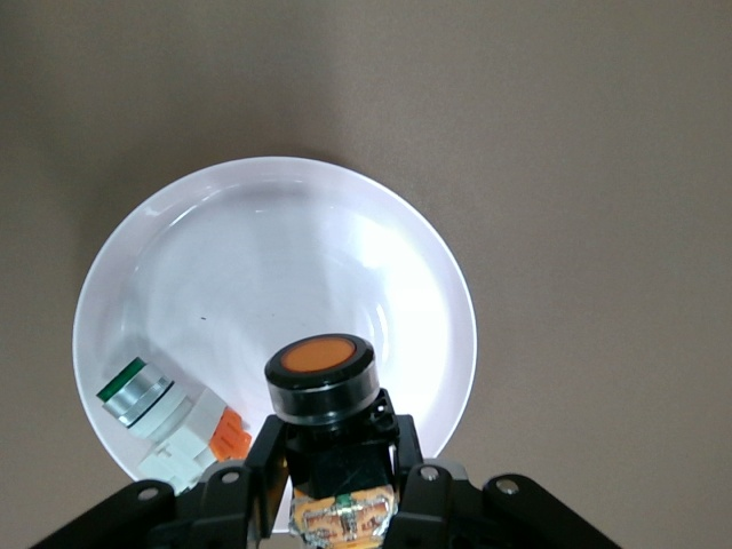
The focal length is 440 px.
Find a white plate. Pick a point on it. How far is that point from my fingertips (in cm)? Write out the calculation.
Where the fingertips would meet: pixel (339, 437), depth ≈ 16.4 cm
White plate: pixel (253, 256), depth ≈ 20.8 cm
Forward = object depth - fingertip depth = 20.8 - 16.4 = 4.4 cm
Right of the fingertips ≈ -4.3 cm
Down from the fingertips ≈ -6.9 cm
Total distance = sqrt(forward^2 + right^2 + down^2) = sqrt(4.4^2 + (-4.3)^2 + (-6.9)^2) = 9.2 cm
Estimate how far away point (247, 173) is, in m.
0.191
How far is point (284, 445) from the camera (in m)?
0.146
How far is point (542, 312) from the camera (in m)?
0.235
